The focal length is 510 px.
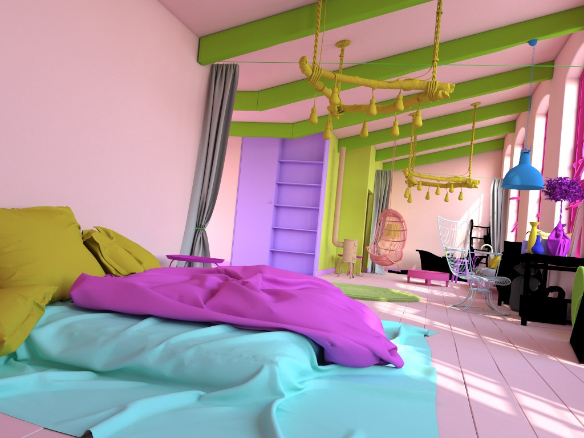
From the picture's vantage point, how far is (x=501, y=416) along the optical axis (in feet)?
7.81

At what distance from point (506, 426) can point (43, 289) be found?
94.1 inches

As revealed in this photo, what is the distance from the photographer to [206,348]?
7.78 feet

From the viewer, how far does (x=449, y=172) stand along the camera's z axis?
48.9 feet

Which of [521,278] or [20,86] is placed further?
[521,278]

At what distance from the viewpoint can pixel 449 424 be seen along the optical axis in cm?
221

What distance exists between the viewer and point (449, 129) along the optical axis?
12.3m

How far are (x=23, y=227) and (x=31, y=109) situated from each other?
3.33 ft

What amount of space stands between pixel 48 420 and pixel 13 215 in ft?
5.28

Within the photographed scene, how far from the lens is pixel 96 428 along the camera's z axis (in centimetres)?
173

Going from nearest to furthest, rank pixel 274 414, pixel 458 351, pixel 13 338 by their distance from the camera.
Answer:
pixel 274 414, pixel 13 338, pixel 458 351

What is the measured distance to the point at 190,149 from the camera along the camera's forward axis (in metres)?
5.83

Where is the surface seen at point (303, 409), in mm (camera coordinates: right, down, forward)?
(51, 808, 2218)

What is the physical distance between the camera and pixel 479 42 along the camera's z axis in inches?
272

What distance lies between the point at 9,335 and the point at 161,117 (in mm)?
3270

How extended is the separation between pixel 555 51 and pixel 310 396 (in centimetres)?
789

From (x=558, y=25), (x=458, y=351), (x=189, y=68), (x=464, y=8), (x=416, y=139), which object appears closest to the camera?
(x=458, y=351)

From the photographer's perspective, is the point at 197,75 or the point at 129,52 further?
the point at 197,75

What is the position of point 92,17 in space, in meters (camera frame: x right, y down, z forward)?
(-1.60, -1.66, 4.06)

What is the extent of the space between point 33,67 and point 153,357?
2.37 m

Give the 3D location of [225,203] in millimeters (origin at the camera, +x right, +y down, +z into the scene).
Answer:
(-1425, -450, 10851)

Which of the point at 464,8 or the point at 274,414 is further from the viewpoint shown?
the point at 464,8

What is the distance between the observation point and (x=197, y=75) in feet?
19.2
